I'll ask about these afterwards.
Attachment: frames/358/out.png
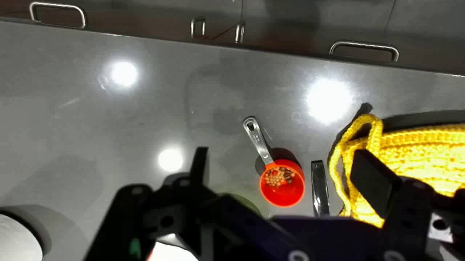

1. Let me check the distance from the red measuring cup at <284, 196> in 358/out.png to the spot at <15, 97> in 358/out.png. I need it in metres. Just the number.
0.439
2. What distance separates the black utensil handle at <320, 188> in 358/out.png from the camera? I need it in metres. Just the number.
0.397
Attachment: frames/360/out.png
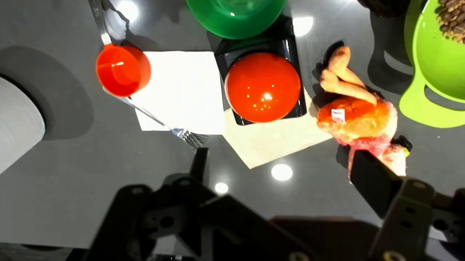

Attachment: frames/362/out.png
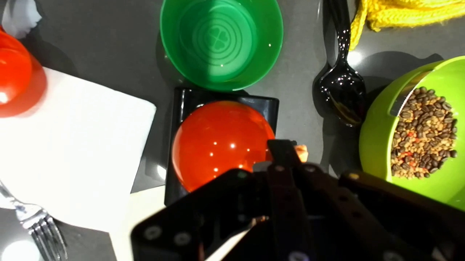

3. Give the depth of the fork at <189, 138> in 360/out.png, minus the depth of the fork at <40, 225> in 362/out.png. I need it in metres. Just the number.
0.213
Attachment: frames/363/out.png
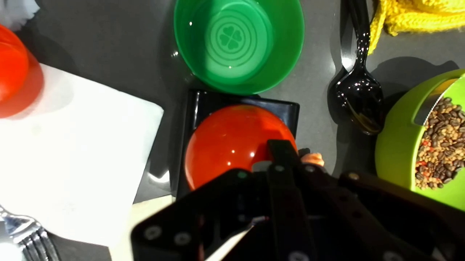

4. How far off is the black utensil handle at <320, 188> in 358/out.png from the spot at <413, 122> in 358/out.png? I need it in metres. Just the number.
0.150
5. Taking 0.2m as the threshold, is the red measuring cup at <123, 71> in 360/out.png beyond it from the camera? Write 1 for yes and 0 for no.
1
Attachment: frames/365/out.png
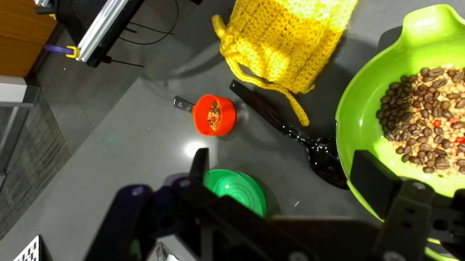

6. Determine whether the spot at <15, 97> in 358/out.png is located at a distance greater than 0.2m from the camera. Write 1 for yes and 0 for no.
1
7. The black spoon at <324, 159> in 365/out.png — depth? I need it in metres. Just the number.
0.340
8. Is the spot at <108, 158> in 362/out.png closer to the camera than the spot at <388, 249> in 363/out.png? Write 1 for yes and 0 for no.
0
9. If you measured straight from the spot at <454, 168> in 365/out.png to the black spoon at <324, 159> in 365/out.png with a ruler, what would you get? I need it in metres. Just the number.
0.134
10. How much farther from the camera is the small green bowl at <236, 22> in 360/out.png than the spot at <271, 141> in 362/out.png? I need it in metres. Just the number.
0.180
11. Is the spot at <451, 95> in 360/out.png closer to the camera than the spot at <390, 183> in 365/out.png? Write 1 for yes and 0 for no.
0
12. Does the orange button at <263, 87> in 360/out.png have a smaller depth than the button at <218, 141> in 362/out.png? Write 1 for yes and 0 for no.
0
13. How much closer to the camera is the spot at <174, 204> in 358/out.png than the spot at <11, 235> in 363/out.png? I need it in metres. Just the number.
0.141
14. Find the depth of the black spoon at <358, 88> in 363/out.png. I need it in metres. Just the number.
0.303
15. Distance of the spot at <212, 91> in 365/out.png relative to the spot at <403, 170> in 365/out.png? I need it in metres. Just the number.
0.288
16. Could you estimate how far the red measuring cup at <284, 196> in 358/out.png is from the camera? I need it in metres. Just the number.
0.389
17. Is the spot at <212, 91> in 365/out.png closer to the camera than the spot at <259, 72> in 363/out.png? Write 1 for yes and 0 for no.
0
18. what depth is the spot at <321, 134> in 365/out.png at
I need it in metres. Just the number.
0.362
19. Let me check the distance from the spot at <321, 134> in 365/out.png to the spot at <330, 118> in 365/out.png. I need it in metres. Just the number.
0.024
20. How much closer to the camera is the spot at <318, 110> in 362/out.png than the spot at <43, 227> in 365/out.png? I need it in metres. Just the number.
0.361
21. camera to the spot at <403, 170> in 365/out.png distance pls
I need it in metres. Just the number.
0.312
